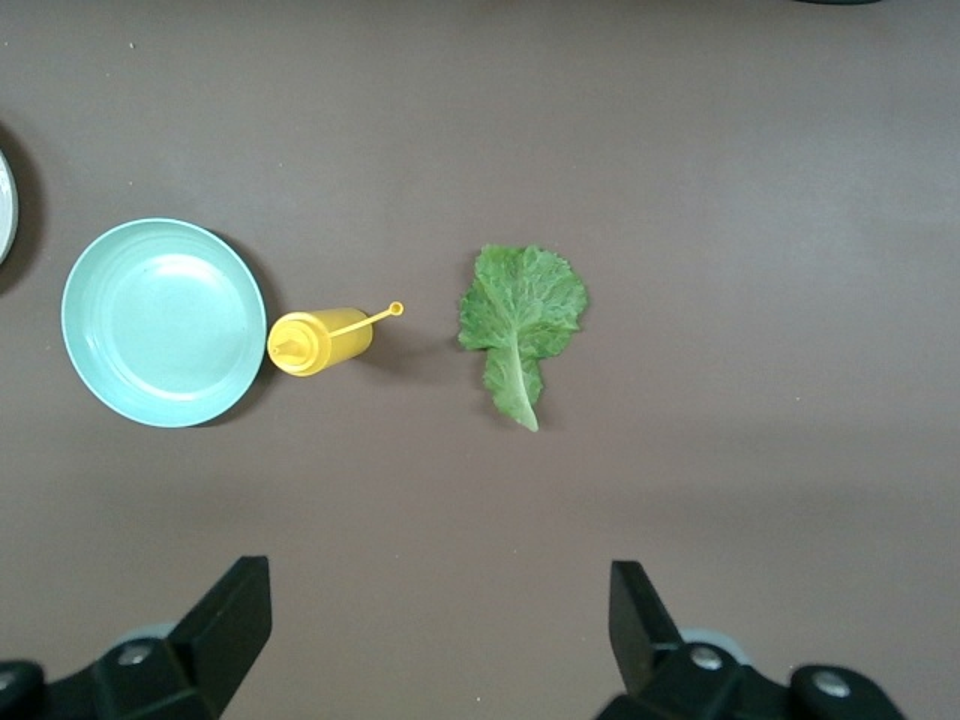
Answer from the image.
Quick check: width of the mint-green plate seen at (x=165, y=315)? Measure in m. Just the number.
0.197
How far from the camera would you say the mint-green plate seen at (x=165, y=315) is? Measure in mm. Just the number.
565
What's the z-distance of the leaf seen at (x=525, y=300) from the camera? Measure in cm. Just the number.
53.8
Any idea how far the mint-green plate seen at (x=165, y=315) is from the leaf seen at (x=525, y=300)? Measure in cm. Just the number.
35.1
